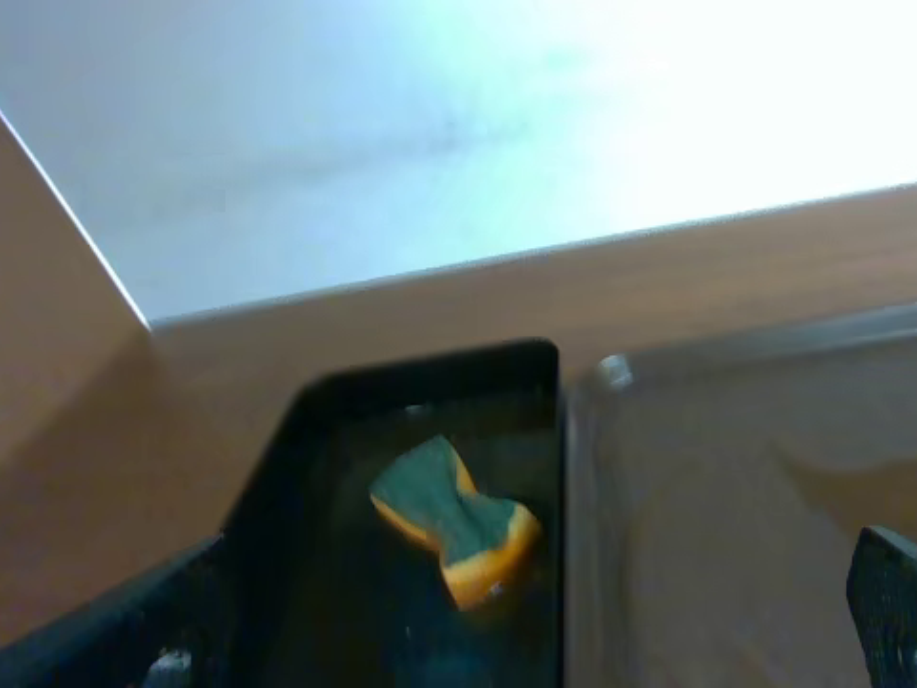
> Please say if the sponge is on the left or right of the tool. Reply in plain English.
In the photo, the sponge is found to the left of the gripper.
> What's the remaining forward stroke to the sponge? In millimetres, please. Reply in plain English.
Only counting the approach direction, the sponge is forward of the fingertip plane by 174mm.
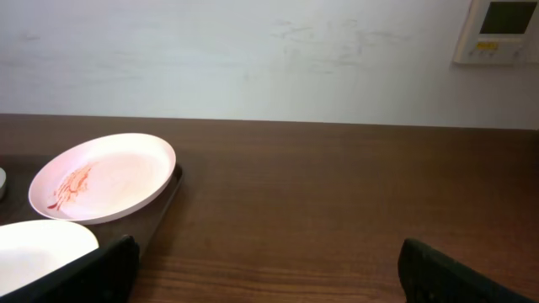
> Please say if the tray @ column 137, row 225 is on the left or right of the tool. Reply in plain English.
In the photo, the tray is found to the left of the gripper.
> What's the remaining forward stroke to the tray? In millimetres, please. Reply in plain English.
Only counting the approach direction, the tray is forward of the fingertip plane by 196mm.
